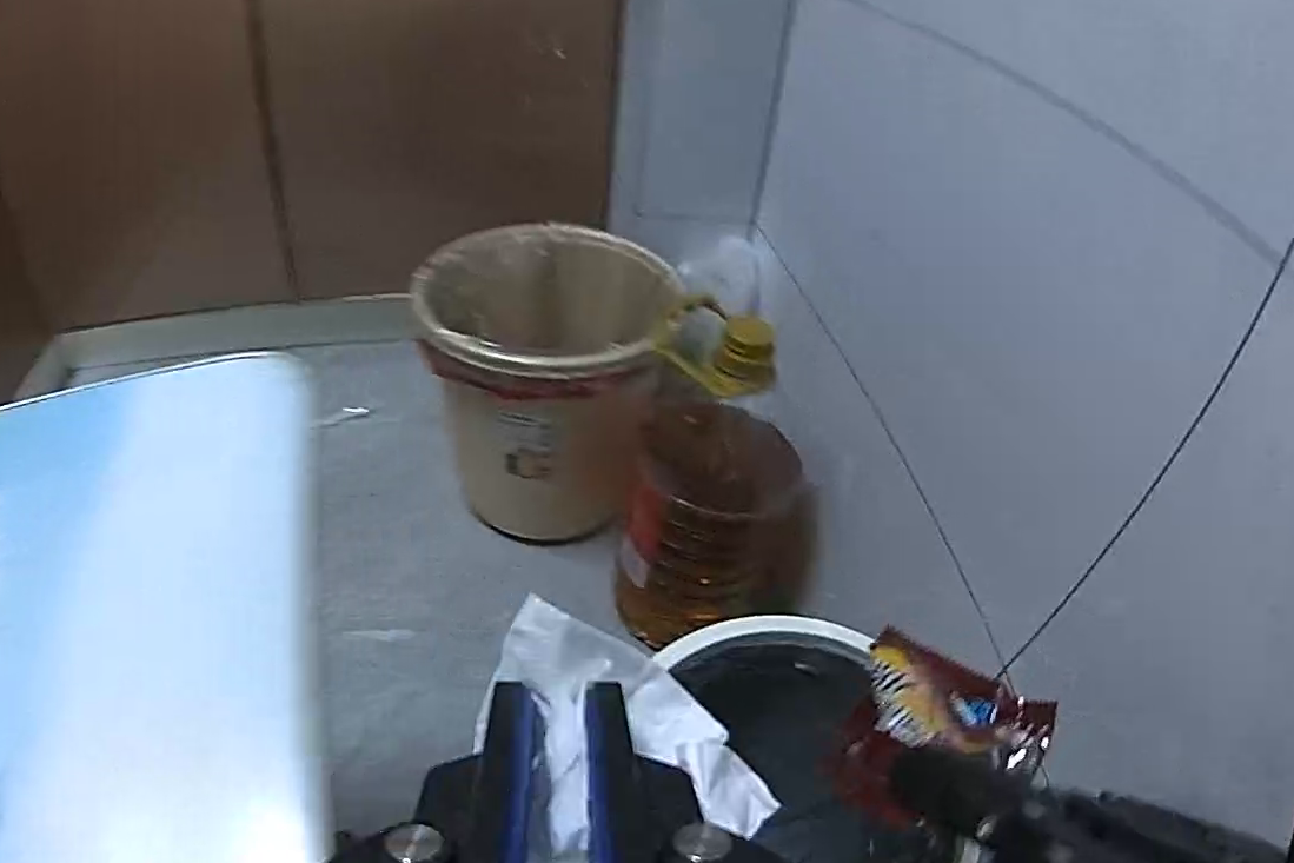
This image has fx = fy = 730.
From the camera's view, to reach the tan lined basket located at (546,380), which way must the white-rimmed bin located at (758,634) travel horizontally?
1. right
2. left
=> 2
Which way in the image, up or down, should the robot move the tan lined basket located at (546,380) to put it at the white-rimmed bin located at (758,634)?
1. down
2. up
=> 1
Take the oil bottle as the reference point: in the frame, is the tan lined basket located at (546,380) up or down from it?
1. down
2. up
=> 2
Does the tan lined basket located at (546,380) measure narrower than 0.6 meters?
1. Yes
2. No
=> 1
